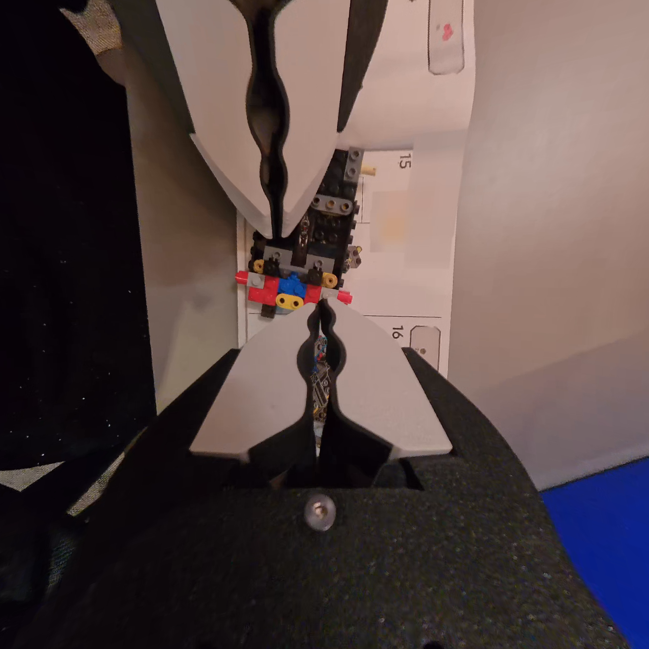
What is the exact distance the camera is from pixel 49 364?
0.191 metres

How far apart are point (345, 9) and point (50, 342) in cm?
24.7

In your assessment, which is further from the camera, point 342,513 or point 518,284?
point 518,284

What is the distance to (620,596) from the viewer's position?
10.5 cm

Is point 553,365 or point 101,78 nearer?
point 553,365

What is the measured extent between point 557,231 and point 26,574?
471 mm

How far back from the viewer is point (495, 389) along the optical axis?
0.532 feet

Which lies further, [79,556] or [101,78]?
[101,78]

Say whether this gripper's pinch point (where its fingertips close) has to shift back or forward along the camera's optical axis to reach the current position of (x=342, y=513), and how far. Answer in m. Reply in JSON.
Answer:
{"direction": "back", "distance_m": 0.094}

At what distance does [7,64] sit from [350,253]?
22.6cm

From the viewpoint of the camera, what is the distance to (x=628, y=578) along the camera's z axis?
0.109 m

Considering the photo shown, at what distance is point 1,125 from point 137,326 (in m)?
0.133

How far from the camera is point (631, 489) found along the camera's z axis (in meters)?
0.142

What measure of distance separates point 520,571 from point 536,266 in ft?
0.521

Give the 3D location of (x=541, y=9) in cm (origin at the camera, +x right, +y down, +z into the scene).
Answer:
(11.2, -16.3, 14.1)

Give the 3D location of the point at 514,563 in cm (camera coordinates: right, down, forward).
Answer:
(3.0, 3.8, 4.3)

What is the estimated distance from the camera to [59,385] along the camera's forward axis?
0.663ft

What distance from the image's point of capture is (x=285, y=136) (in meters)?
0.113

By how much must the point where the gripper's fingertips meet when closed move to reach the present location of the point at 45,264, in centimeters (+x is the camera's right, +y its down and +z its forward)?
(-17.8, -2.9, 3.1)

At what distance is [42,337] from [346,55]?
0.238 m

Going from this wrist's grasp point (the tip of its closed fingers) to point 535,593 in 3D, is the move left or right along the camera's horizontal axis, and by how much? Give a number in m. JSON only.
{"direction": "right", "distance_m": 0.033}

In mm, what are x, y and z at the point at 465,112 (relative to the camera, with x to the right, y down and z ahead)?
(75, -113, 145)

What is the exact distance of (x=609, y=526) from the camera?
0.426 feet

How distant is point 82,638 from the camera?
0.037 m

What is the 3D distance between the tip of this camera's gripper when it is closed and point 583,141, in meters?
0.165

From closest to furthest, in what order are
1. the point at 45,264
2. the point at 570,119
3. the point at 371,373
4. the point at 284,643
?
the point at 284,643
the point at 371,373
the point at 570,119
the point at 45,264

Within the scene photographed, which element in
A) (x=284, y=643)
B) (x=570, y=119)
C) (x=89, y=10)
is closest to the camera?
(x=284, y=643)
